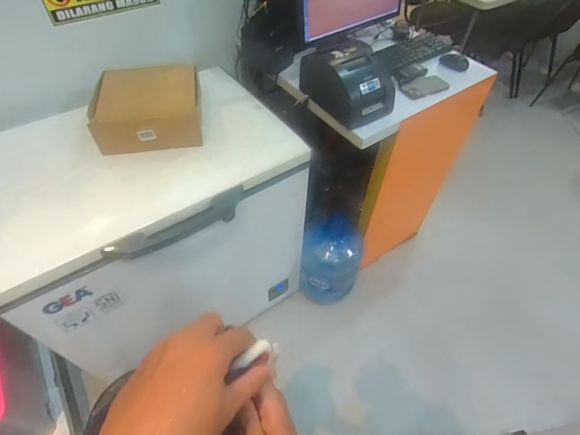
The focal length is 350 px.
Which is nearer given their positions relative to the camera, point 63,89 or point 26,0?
point 26,0

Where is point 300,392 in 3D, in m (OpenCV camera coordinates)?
(0.043, 0.703, 1.390)

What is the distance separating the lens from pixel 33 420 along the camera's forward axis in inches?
40.14

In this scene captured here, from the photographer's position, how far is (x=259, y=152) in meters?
0.920

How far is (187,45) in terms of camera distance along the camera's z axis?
1.288 metres

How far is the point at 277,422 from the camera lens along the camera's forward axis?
329 mm

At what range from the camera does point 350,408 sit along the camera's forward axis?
54.25 inches

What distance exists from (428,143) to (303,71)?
0.880m

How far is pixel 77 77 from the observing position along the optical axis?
3.982 ft

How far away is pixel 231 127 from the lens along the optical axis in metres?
0.991

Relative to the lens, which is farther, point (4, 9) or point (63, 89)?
point (63, 89)

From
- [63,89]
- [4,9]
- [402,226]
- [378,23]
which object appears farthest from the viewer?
[402,226]

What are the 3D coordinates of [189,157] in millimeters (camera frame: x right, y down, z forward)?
(-270, -161, 927)

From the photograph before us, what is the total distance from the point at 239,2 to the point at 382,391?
5.331ft

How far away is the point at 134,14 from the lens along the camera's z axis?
1.204 m

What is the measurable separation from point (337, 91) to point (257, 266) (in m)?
0.794

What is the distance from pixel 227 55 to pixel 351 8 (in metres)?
0.478

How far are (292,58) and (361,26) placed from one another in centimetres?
27.7

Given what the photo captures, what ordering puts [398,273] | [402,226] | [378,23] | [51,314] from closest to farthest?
[51,314] < [378,23] < [398,273] < [402,226]

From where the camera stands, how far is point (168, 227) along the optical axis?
2.683ft

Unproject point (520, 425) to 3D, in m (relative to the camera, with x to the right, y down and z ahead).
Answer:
(0.849, 0.769, 1.274)

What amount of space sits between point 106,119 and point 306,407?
1.235m

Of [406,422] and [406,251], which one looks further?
[406,251]
